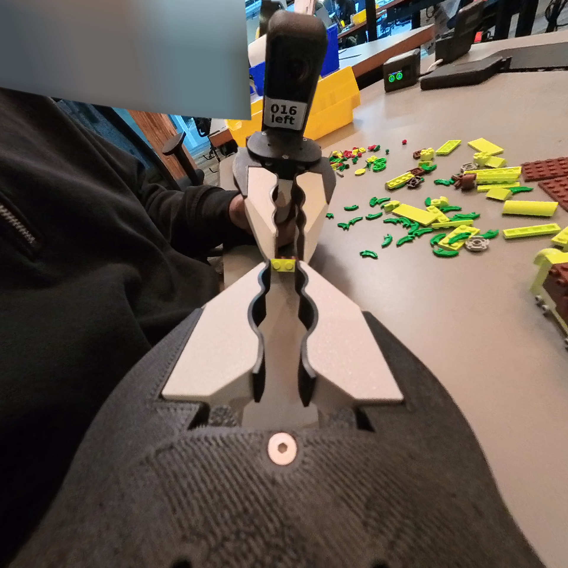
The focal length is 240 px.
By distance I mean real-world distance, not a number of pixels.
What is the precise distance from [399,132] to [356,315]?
46.8cm

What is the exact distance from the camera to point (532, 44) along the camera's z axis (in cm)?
48.1

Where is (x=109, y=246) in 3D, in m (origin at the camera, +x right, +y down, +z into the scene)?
(-0.166, -0.036, 0.227)

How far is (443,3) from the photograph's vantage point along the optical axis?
228.0 cm

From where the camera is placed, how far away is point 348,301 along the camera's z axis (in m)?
0.10

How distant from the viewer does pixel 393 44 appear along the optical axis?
0.71 meters

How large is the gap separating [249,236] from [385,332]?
286 millimetres

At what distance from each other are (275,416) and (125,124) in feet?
3.52

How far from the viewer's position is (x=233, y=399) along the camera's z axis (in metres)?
0.07

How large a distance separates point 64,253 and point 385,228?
0.30 m

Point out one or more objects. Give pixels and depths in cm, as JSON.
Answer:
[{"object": "yellow bin", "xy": [332, 101], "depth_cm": 51.7}, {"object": "small lime-yellow plate", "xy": [283, 265], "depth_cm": 15.3}]

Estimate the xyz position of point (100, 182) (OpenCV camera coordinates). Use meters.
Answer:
(-0.205, -0.113, 0.265)

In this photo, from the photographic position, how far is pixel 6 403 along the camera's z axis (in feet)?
0.39

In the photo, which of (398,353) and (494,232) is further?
(494,232)

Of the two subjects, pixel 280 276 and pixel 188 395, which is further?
pixel 280 276

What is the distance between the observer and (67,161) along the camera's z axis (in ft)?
0.78

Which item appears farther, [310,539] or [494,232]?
[494,232]

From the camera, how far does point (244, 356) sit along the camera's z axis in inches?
2.94
